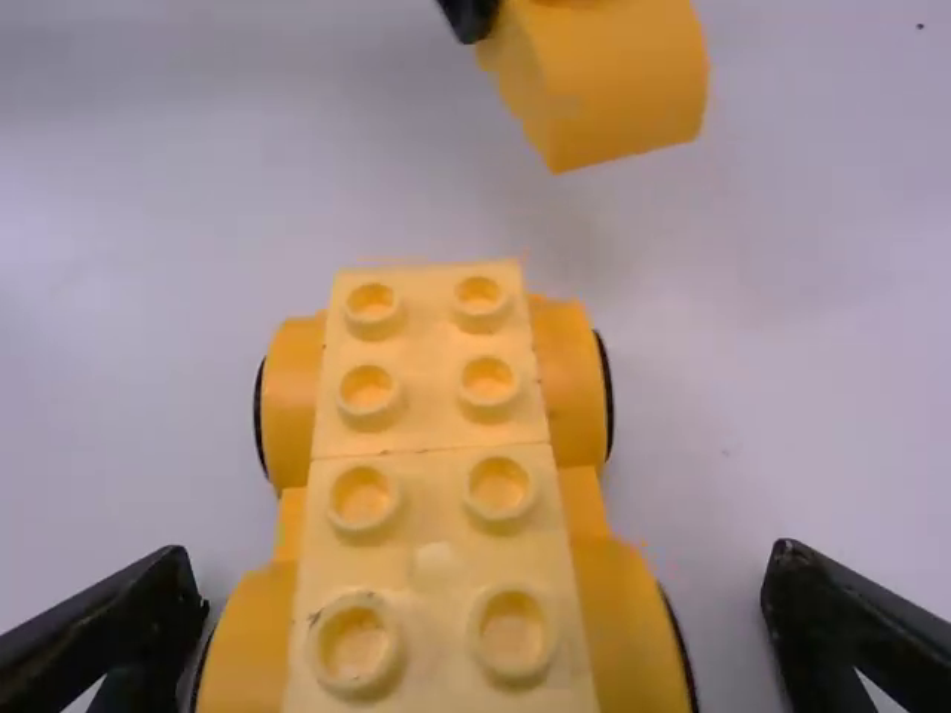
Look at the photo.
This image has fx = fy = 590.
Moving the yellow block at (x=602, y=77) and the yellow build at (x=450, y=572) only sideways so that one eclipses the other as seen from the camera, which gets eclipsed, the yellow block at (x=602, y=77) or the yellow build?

the yellow block

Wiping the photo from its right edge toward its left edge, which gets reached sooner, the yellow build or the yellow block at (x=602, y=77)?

the yellow block

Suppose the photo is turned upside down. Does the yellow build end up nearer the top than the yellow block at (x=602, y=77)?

yes

